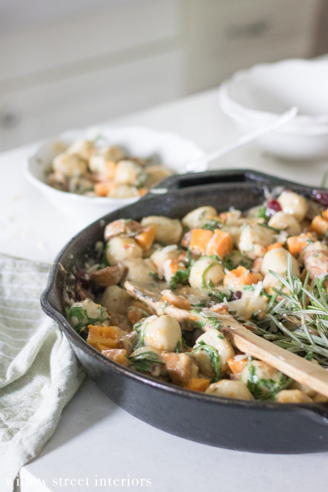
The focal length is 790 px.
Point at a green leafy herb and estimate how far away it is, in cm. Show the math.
Location: (265, 385)
Edges: (247, 382), (288, 386)
Span in pixels = sqrt((288 - 247)**2 + (386 - 382)**2) = 41 px
True span ~ 2.7 cm
Distance = focal length * true span / span in pixels = 790 * 2.7 / 41 = 52.0 cm
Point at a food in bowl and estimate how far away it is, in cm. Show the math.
Location: (103, 171)
Edges: (51, 166), (172, 173)
Span in pixels = sqrt((172 - 51)**2 + (173 - 166)**2) = 121 px
True span ~ 12.3 cm
Distance = focal length * true span / span in pixels = 790 * 12.3 / 121 = 80.3 cm
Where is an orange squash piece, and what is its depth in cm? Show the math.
Location: (241, 277)
Edges: (223, 279), (261, 276)
Span in pixels = sqrt((261 - 223)**2 + (279 - 276)**2) = 38 px
True span ~ 2.9 cm
Distance = focal length * true span / span in pixels = 790 * 2.9 / 38 = 60.3 cm
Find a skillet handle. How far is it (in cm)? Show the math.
Location: (219, 178)
Edges: (152, 188), (288, 181)
Span in pixels = sqrt((288 - 152)**2 + (188 - 181)**2) = 136 px
True span ~ 12.2 cm
Distance = focal length * true span / span in pixels = 790 * 12.2 / 136 = 70.9 cm
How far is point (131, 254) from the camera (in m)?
0.641
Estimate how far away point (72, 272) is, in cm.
60.6
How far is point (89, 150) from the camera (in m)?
0.831
